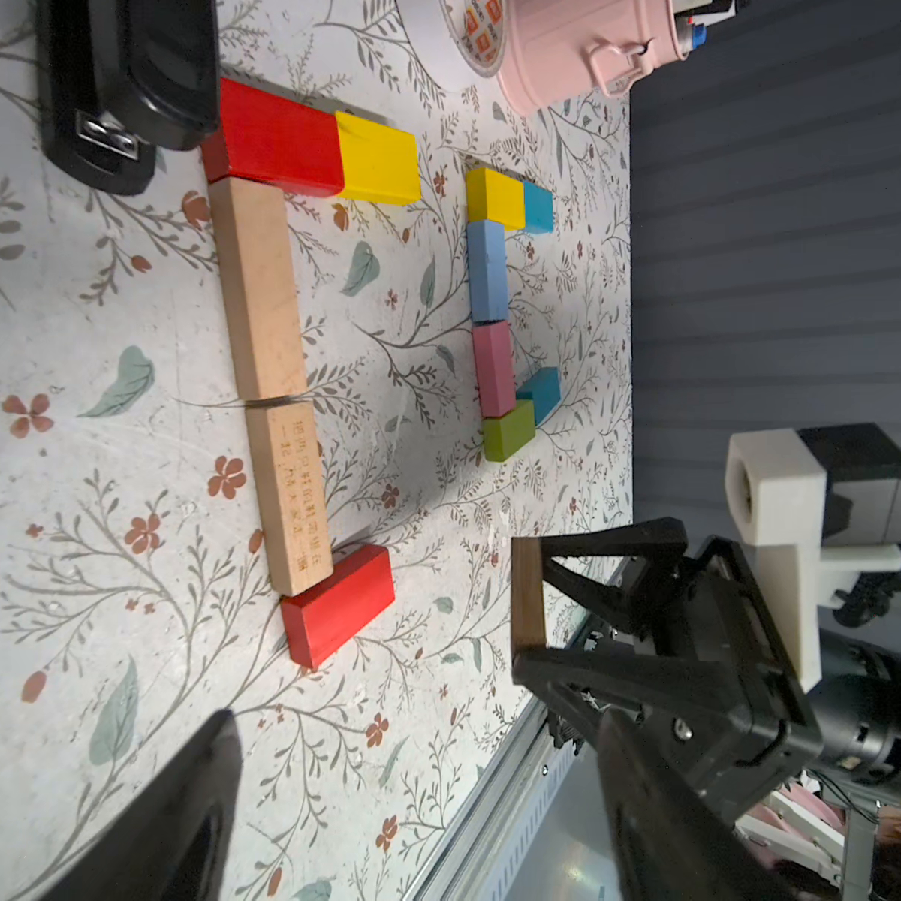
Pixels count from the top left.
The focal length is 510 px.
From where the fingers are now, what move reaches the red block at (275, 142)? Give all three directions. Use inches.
2.1 to the left, 3.9 up, 6.3 forward
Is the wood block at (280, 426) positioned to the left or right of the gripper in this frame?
left
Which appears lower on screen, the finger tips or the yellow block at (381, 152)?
the finger tips
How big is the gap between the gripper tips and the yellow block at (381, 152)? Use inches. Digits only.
9.3
